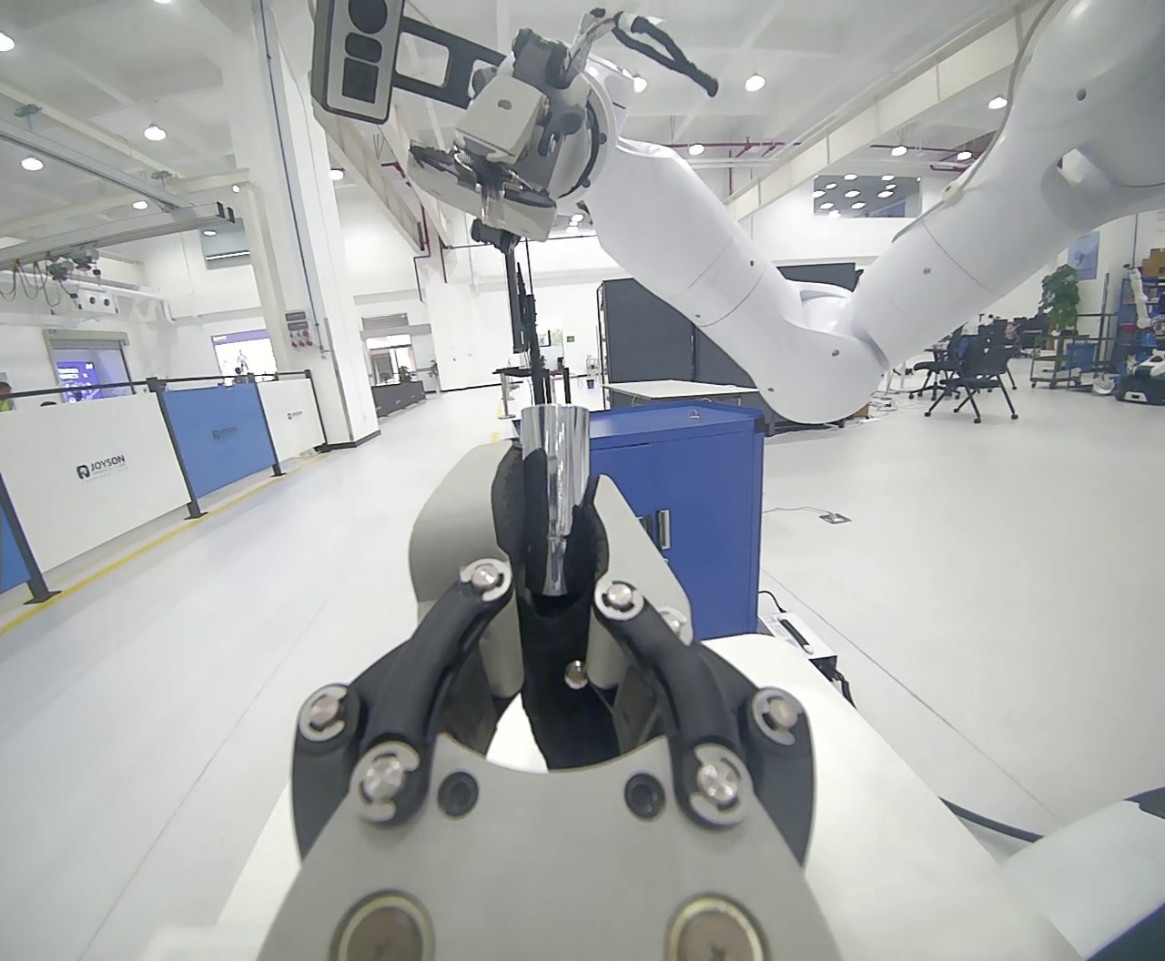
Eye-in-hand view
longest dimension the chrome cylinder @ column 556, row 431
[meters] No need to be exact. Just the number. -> 0.05
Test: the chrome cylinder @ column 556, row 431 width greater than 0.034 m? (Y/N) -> N
